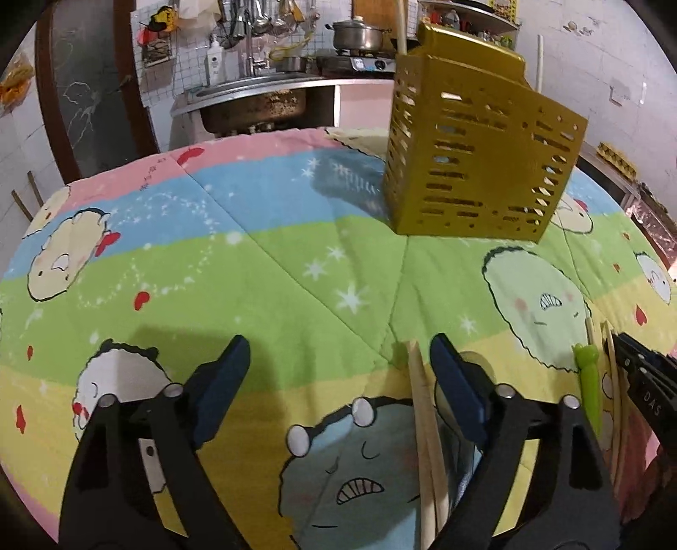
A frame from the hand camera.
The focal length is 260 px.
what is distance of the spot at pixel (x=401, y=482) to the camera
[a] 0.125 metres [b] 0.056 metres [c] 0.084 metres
[c] 0.084 metres

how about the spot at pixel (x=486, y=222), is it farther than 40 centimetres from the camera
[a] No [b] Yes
[a] No

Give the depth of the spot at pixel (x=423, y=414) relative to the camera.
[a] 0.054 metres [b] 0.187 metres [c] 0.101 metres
[c] 0.101 metres

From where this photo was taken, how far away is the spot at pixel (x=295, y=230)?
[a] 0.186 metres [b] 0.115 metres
[a] 0.186 metres

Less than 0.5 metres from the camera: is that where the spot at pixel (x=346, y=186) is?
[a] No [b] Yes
[b] Yes

